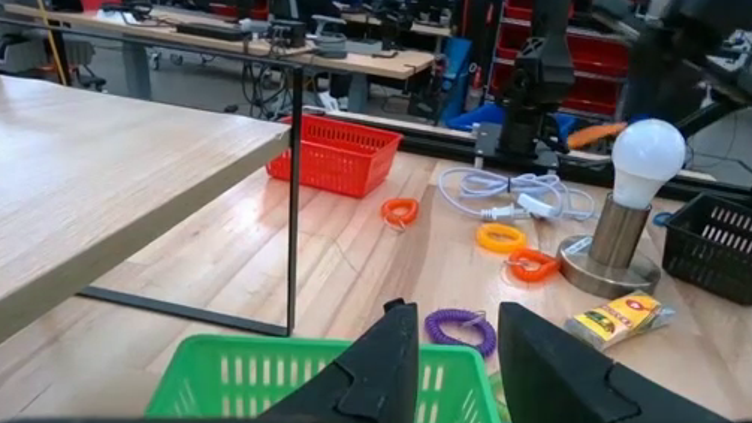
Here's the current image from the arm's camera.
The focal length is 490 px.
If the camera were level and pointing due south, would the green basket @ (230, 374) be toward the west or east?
east
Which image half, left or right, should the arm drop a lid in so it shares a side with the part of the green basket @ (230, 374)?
left
